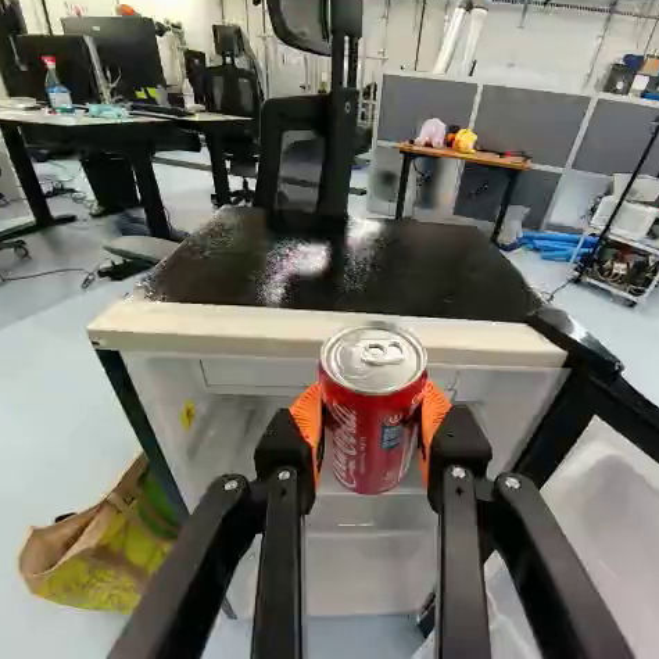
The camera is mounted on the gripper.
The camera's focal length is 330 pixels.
Query: How far should the jaws open to grab the red can? Answer in inches. Round it. Format: JSON
Result: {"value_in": 2}
Query: How much distance separates the camera from the fridge? Answer in inches. Round it. Format: JSON
Result: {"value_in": 11}
Query: So how far away from us is the red can in this picture? Answer in inches. Round it. Format: JSON
Result: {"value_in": 7}
